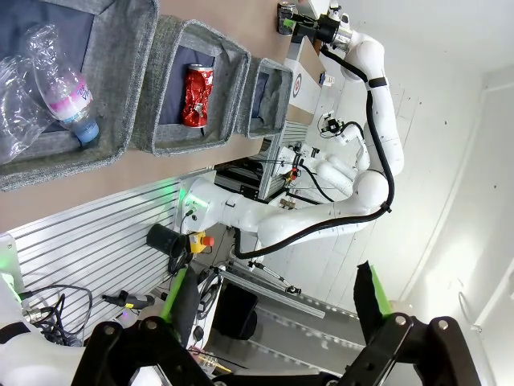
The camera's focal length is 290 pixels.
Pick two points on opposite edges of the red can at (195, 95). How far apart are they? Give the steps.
True span ≈ 4.6 cm
Endpoints: (185, 94), (208, 97)
Span in pixels = √((208 − 185)² + (97 − 94)²) = 23 px
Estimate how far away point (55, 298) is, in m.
0.538
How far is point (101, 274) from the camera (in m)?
0.696
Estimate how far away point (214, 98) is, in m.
0.639
